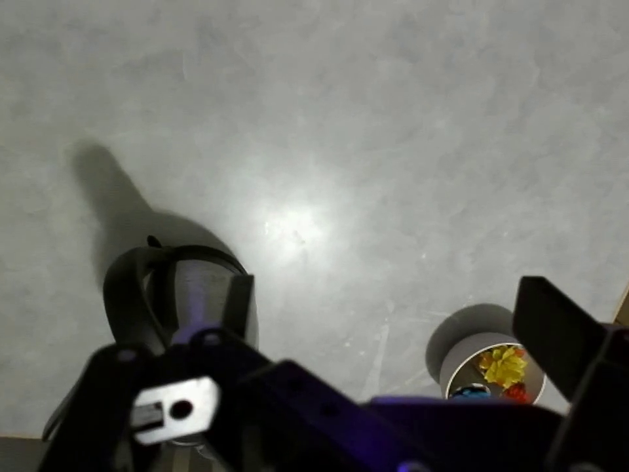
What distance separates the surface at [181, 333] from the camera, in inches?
approx. 17.8 inches
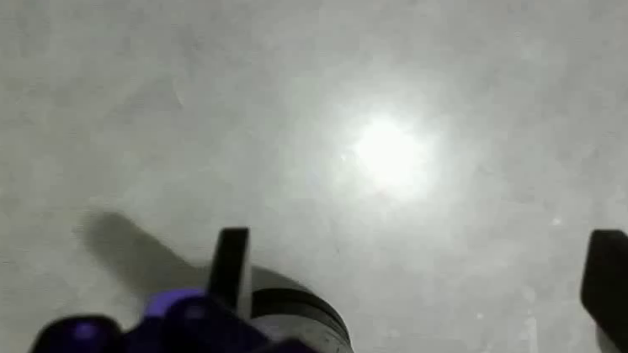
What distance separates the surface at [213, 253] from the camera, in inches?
approx. 23.6 inches
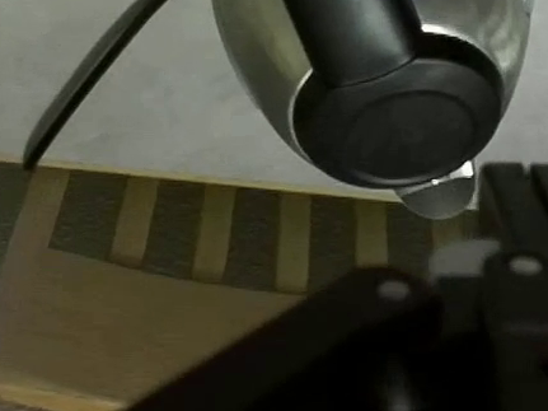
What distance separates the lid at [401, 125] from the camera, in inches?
approx. 14.0 inches
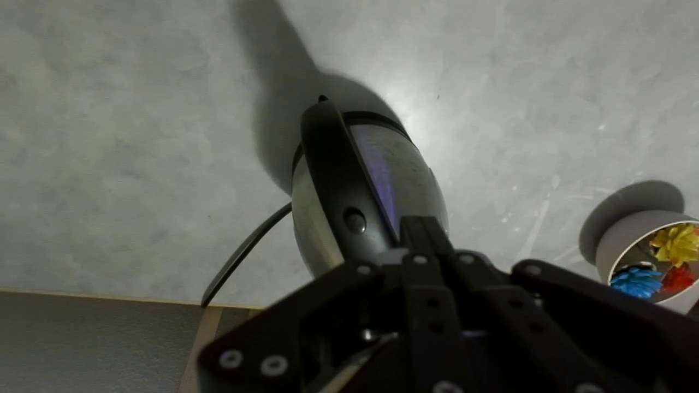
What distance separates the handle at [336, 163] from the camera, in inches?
approx. 10.8 inches
